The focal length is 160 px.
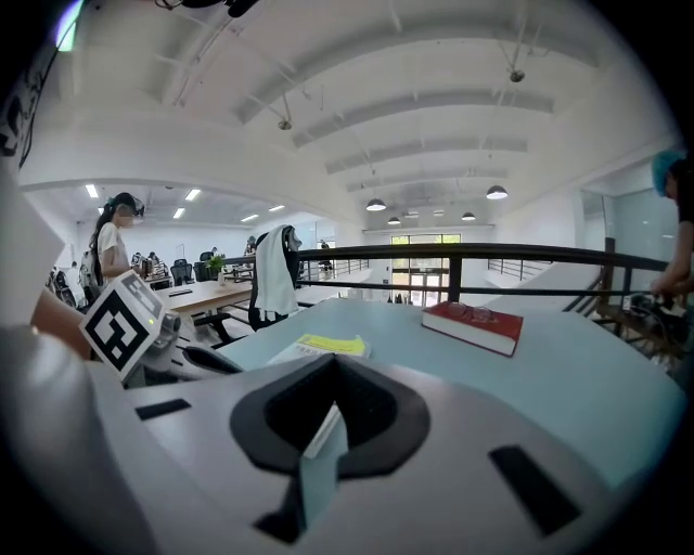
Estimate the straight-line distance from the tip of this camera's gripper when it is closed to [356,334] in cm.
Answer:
37.9

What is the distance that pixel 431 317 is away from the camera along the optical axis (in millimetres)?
452

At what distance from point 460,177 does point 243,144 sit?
574.2 cm

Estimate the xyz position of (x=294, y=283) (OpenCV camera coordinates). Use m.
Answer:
(-0.232, 0.038, 0.790)

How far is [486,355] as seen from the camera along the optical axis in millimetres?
286

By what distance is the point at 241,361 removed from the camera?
1.059 ft

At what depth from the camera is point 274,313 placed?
0.818 m

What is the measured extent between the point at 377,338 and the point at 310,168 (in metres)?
4.858

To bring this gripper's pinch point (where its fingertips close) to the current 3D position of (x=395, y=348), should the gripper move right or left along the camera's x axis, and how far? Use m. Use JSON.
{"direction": "right", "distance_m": 0.141}

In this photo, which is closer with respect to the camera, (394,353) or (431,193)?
(394,353)

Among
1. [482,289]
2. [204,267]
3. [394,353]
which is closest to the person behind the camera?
[394,353]

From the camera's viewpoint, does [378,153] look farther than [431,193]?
No

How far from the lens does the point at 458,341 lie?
0.362 meters

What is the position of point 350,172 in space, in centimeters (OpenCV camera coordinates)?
(29.1, -320.1, 461.4)

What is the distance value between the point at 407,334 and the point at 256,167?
3741mm

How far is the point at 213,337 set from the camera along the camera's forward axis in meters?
1.842

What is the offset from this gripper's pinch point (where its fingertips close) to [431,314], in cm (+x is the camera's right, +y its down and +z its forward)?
(27.7, 6.6, 34.6)

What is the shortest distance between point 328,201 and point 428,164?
322.2 centimetres

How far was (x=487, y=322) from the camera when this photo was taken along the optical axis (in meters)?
0.333

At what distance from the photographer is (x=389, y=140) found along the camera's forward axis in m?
3.307

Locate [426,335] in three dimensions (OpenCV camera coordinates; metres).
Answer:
(0.241, 0.169, 0.418)

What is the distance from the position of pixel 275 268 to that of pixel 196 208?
5425mm

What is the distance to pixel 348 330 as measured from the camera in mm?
492

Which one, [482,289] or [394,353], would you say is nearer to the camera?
[394,353]

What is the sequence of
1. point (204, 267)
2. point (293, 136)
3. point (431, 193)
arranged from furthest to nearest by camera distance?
point (431, 193), point (293, 136), point (204, 267)

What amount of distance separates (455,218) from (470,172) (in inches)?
74.83

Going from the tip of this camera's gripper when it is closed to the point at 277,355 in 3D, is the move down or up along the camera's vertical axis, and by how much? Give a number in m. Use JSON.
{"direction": "down", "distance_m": 0.137}
